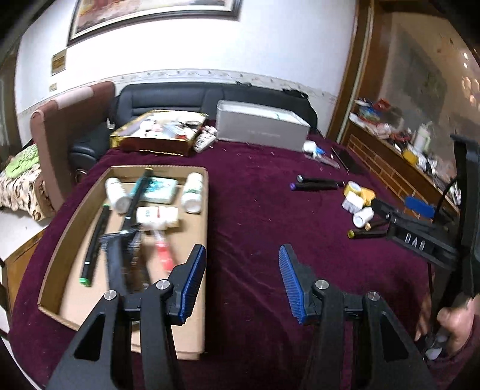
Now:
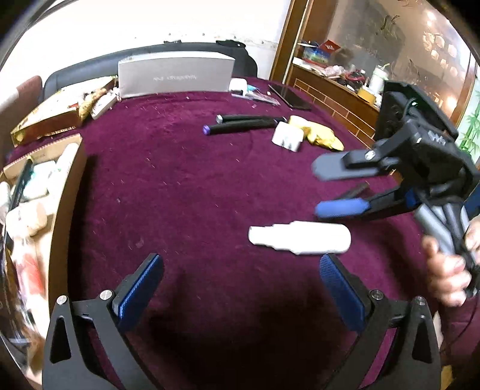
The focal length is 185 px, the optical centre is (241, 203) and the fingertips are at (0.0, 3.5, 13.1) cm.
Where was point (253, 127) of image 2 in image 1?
[321, 188]
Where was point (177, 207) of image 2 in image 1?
[279, 236]
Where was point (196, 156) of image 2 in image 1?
[288, 205]
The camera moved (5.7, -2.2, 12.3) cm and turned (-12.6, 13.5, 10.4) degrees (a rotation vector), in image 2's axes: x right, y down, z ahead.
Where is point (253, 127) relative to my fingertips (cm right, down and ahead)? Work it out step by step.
Same point in image 1: (321, 188)
Lens distortion: too large to triangulate
Depth by eye ≈ 30.3 cm
Right of the camera ≈ 2.1 cm
Down from the camera ≈ -13.1 cm
From the fingertips = (right, down, depth) - fingertips = (2.1, -13.1, 30.3) - (0.0, 3.5, 13.1) = (2.1, -16.6, 17.2) cm
Between the fingers? no
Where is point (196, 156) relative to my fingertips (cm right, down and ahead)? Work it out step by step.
Same point in image 1: (288, 205)
Lens distortion: too large to triangulate
Depth by eye ≈ 23.1 cm
Right of the camera ≈ -5.8 cm
Down from the camera ≈ -6.1 cm
From the fingertips = (right, down, depth) - fingertips = (-5.8, -6.1, 23.1) - (0.0, 3.5, 13.1) = (-5.8, -9.6, 10.0) cm
Between the fingers? no
